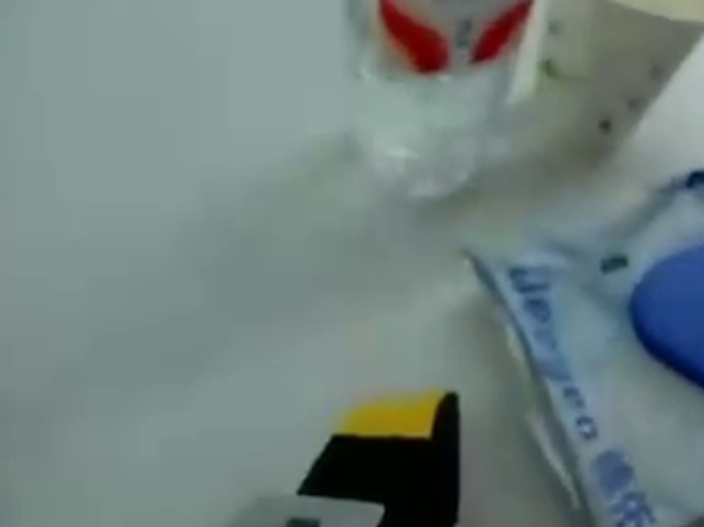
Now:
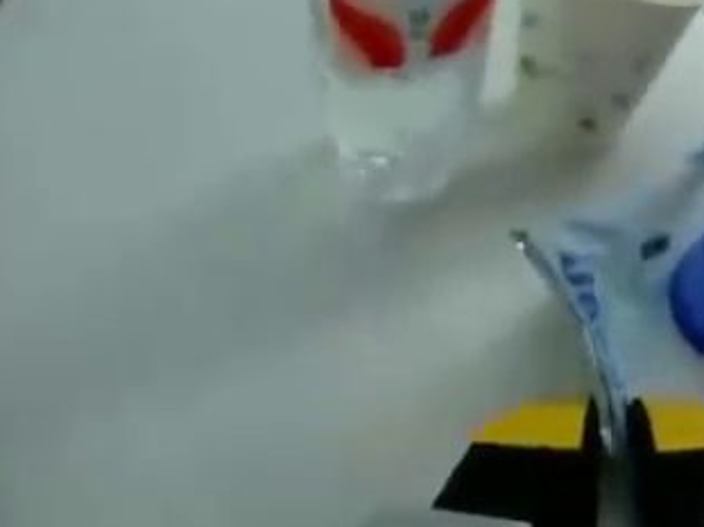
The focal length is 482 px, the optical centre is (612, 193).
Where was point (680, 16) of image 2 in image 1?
[695, 30]
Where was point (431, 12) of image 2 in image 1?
[475, 22]
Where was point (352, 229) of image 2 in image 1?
[378, 223]
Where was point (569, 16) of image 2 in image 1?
[595, 28]
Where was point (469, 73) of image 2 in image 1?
[500, 76]
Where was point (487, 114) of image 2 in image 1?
[510, 113]
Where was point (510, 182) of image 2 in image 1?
[528, 179]
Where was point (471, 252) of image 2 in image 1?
[494, 246]
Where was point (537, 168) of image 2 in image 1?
[553, 167]
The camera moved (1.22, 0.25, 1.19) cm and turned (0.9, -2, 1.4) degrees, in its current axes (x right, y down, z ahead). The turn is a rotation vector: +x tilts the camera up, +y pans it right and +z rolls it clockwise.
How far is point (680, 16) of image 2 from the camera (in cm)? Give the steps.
Same point in image 1: (695, 30)
Lens distortion: too large to triangulate
Depth ≈ 15.4 cm
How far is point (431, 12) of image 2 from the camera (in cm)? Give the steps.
Same point in image 1: (475, 22)
Lens distortion: too large to triangulate
Depth ≈ 10.8 cm
